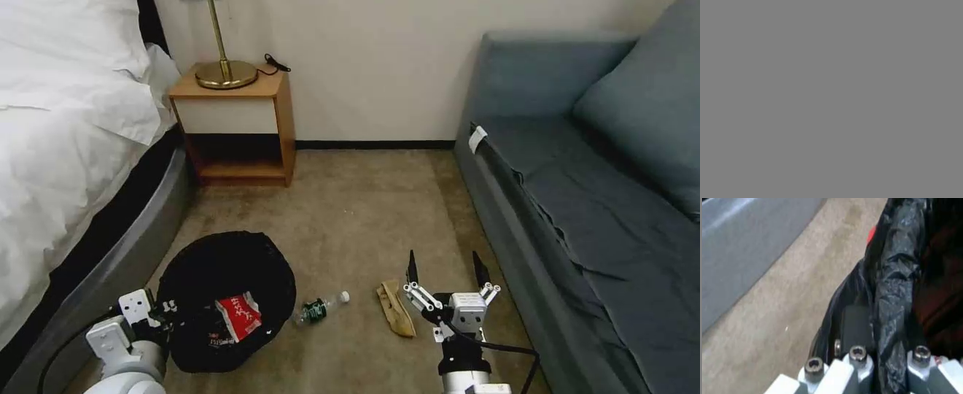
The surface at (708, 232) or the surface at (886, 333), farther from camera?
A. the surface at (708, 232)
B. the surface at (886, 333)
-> A
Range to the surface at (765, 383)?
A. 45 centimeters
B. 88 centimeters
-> A
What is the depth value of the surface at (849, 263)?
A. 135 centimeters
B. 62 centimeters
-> B
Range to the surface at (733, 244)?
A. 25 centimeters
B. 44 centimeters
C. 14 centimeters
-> B
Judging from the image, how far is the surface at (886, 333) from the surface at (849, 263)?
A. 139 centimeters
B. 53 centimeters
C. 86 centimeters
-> B
